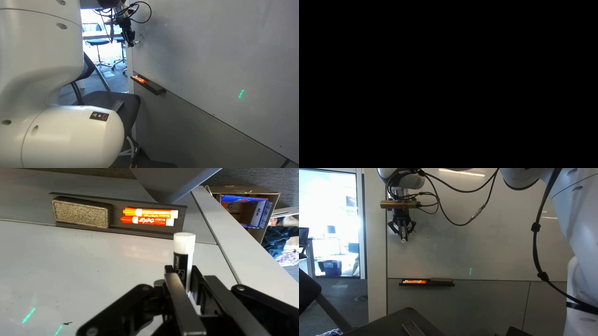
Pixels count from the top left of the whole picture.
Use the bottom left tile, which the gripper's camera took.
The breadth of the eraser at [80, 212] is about 5.8 cm.
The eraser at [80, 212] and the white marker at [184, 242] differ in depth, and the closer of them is the white marker.
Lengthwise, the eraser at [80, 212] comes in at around 13.4 cm.
